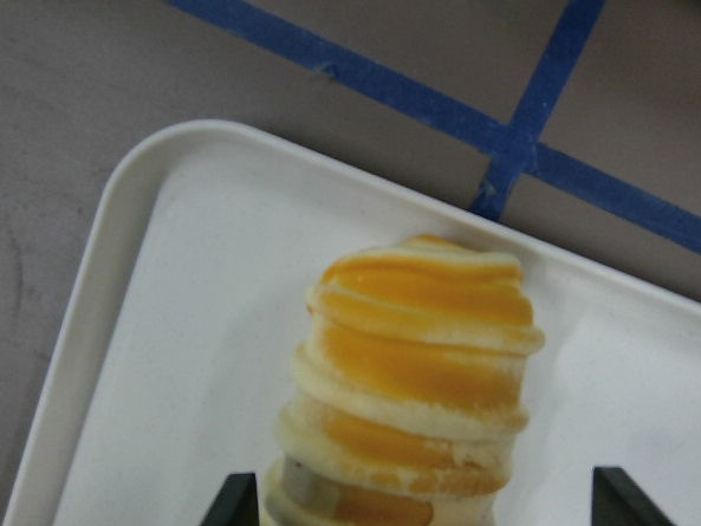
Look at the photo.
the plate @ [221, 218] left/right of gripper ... left
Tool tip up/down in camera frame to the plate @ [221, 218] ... up
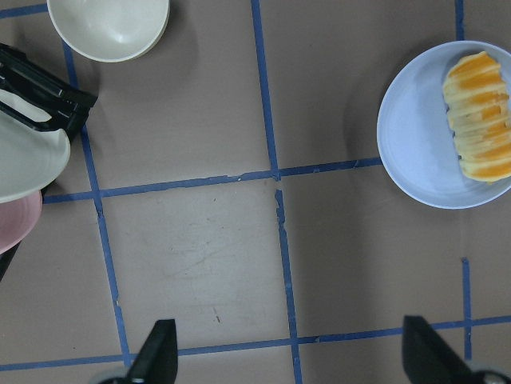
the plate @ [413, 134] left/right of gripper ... right
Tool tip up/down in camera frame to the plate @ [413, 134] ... up
